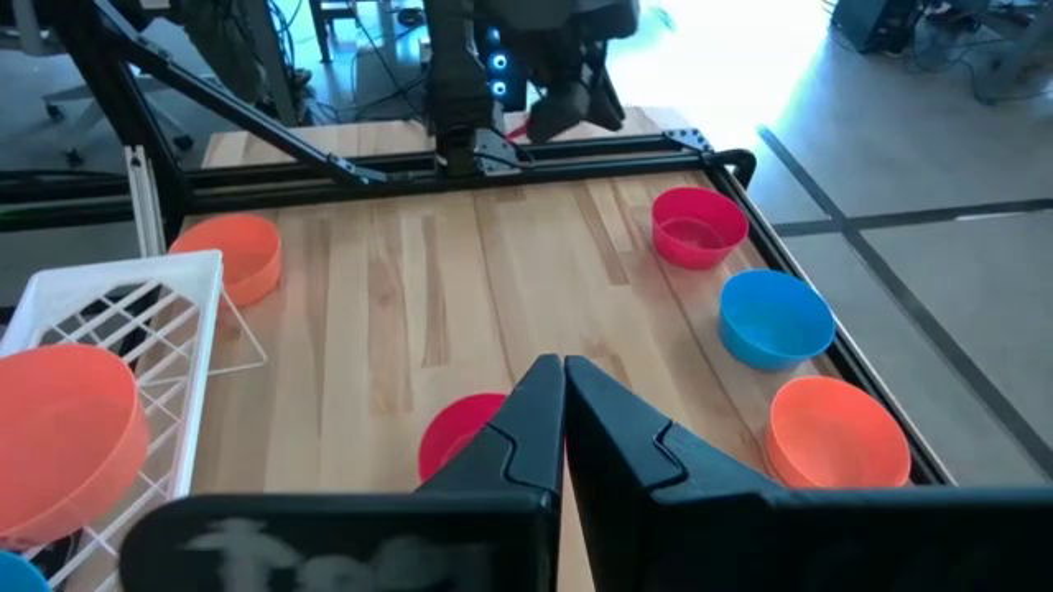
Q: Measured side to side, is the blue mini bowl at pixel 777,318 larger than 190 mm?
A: no
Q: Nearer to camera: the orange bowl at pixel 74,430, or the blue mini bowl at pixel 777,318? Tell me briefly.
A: The nearer one is the orange bowl.
